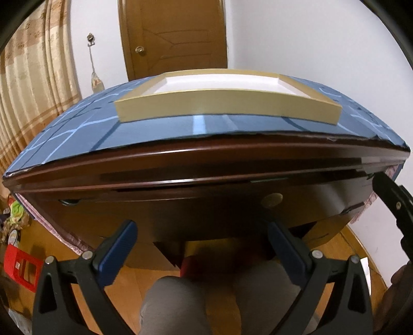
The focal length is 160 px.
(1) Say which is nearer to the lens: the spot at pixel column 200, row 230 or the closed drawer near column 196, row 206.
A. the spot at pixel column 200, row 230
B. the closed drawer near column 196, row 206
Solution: B
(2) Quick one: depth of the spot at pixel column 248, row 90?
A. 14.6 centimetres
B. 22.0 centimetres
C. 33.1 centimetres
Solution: A
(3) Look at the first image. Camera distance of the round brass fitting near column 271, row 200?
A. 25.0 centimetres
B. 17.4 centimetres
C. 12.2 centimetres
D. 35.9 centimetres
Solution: B
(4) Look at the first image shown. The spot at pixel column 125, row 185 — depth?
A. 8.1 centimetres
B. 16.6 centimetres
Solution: B
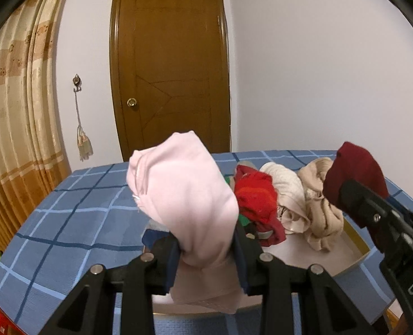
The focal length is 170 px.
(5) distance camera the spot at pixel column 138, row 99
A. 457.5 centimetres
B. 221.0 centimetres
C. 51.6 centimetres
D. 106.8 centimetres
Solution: D
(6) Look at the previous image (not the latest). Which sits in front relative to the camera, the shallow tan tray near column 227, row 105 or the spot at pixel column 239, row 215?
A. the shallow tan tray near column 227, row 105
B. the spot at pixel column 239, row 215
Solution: A
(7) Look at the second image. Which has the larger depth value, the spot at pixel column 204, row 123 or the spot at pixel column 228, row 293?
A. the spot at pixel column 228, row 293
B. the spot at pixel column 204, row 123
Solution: B
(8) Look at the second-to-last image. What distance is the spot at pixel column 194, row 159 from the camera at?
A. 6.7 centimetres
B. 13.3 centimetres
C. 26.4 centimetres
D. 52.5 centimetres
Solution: B
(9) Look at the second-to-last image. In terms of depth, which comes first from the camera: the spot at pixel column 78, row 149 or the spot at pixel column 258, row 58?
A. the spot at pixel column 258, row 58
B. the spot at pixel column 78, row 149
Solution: B
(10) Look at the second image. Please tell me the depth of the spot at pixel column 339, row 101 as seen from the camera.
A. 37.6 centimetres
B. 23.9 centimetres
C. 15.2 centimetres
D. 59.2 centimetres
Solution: D
